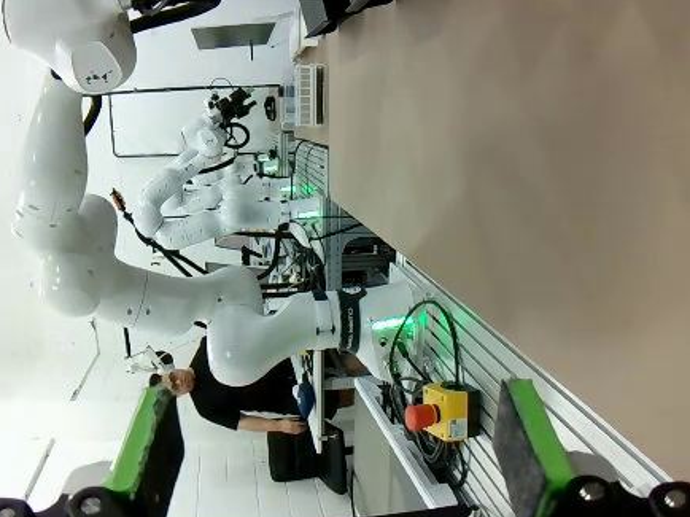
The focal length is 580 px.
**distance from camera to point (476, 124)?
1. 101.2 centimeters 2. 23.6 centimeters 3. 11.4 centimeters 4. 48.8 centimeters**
4

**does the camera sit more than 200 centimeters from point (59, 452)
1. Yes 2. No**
1

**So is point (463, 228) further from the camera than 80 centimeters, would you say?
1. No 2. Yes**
1

